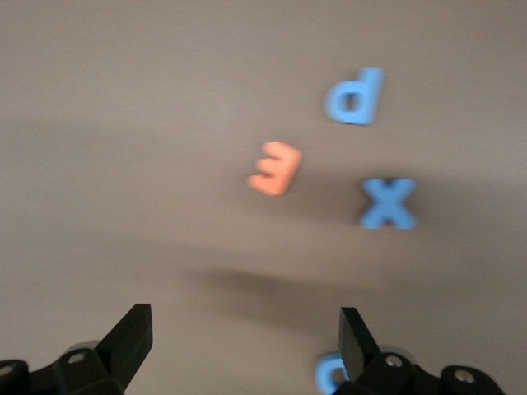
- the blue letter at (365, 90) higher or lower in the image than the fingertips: higher
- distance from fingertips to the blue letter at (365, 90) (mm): 149
